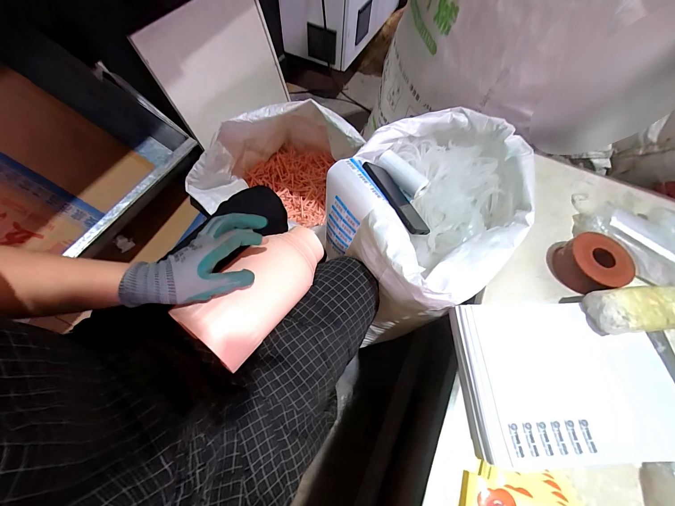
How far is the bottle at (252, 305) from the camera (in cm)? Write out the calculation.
Edge pixels: (307, 228), (201, 342)
Actual size ≈ 25.6 cm
Size in the image = √((307 - 201)² + (342 - 228)²) = 156 px
Focal length ≈ 280 px
Depth = focal length · actual size / size in the image = 280 · 25.6 / 156 = 45.9 cm
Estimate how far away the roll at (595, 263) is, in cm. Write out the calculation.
Edge pixels: (547, 264), (635, 264)
Actual size ≈ 14.8 cm
Size in the image = 635 - 547 = 88 px
Depth = focal length · actual size / size in the image = 280 · 14.8 / 88 = 47.1 cm
